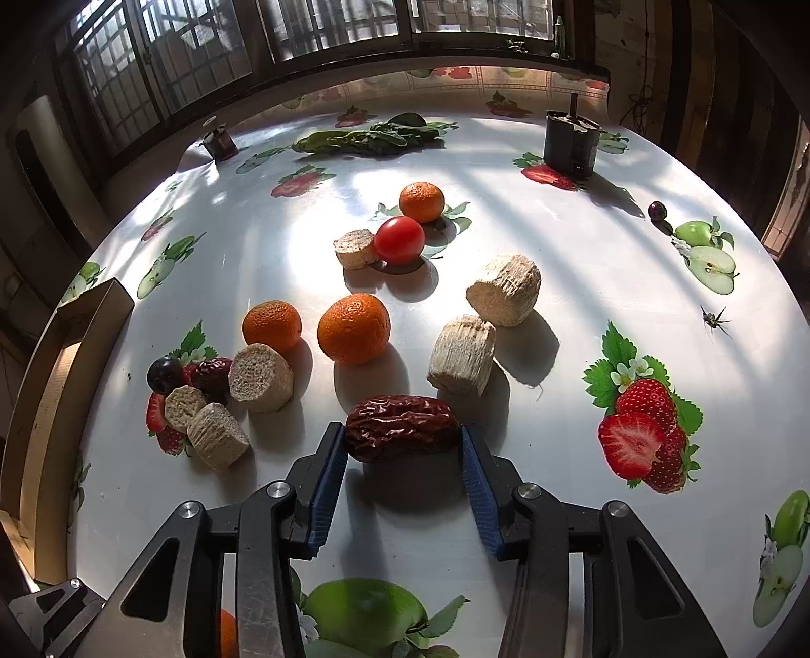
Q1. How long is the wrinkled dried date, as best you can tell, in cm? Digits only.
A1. 4.2

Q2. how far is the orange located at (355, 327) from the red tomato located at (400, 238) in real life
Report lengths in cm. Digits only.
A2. 7.0

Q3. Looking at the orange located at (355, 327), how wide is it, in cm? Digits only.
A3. 3.5

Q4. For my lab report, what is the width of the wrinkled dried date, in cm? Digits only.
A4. 2.3

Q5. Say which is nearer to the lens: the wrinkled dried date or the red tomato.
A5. wrinkled dried date

